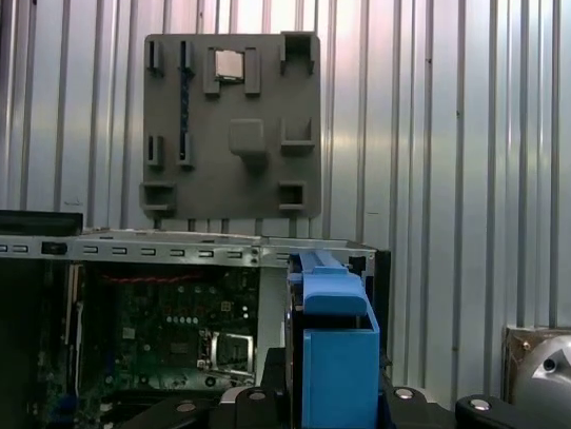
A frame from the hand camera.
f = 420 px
The motherboard at (x=173, y=339) is how far from the camera, in mm?
=> 476 mm
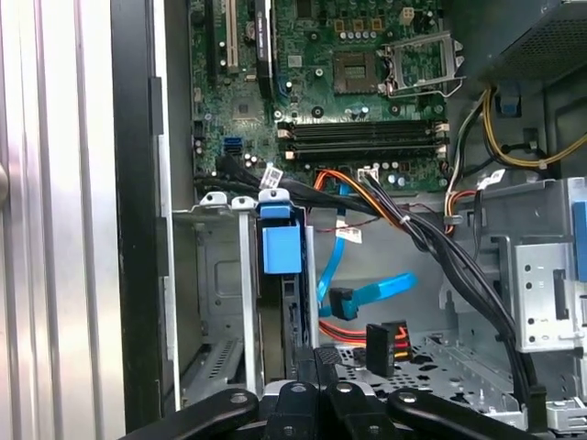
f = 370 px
The disk at (x=293, y=316) is how far from the camera, in mm?
=> 210 mm
